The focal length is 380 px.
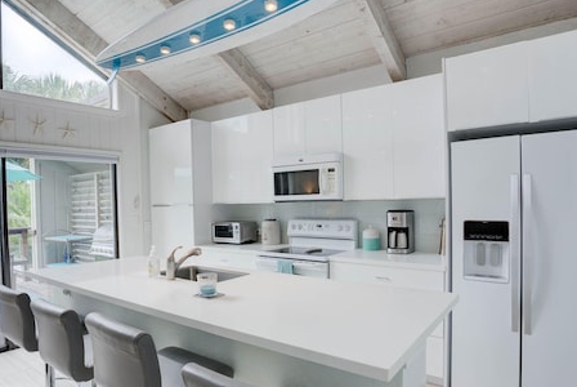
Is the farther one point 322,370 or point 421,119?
point 421,119

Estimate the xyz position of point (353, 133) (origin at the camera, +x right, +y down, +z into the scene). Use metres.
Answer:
(0.55, -0.52, 3.38)

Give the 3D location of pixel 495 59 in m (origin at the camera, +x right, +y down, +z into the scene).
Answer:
(1.28, -0.83, 2.51)

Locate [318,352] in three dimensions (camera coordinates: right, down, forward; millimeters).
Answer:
(84, 461, 1086)

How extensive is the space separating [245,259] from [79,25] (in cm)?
290

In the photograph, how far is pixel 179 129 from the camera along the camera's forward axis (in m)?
4.22

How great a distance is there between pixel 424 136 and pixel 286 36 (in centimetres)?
152

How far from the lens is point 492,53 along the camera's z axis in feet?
8.30

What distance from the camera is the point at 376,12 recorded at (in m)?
2.92

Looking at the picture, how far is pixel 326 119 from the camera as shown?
3.52 metres

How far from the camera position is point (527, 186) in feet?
7.65

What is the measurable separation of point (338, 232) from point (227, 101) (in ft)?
6.92

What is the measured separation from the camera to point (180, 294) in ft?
5.88

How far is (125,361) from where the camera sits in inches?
51.5

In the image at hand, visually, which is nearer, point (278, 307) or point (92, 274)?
point (278, 307)

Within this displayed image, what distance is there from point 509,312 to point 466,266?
1.15 ft

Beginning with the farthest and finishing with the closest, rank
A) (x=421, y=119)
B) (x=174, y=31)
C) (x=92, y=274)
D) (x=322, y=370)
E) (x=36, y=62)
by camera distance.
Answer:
(x=36, y=62) → (x=421, y=119) → (x=92, y=274) → (x=174, y=31) → (x=322, y=370)

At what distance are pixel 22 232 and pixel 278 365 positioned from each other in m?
3.26

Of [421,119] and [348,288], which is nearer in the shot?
[348,288]

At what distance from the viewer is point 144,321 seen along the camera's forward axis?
6.74ft

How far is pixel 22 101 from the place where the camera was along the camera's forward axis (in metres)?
3.41

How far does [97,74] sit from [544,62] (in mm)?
4139

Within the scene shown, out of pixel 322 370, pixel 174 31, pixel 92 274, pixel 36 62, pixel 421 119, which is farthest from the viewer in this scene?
pixel 36 62
